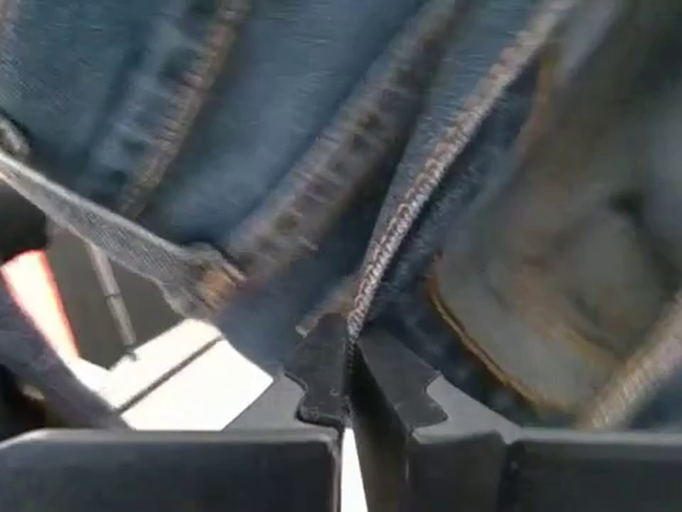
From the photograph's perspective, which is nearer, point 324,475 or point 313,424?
point 324,475

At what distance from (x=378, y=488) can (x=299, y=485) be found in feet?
0.16

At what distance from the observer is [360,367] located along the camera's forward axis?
0.08m

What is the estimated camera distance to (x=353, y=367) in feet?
0.29

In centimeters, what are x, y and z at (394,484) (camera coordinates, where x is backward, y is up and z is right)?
(-6.8, -3.3, 0.8)

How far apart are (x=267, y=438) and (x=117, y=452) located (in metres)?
0.01

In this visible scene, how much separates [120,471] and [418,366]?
2.14 inches

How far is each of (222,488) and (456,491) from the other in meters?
0.03

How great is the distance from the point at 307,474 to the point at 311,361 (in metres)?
0.04

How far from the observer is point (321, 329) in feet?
0.31

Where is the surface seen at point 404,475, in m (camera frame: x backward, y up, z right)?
(-0.063, -0.030, 0.008)

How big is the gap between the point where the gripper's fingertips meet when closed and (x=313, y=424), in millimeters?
50

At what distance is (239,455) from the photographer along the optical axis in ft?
0.11

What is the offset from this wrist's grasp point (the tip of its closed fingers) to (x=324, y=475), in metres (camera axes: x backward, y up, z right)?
(0.075, 0.002, -0.001)

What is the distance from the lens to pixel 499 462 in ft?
0.13

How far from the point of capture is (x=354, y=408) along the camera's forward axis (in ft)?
0.29

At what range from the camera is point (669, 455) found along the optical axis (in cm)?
3.6

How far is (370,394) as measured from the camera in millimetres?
78

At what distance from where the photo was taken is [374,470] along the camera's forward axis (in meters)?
0.08

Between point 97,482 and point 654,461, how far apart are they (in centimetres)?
4.2

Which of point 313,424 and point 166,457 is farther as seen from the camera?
point 313,424

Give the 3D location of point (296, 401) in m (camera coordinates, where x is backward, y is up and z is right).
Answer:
(-0.065, -0.021, -0.006)

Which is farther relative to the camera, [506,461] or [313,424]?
[313,424]
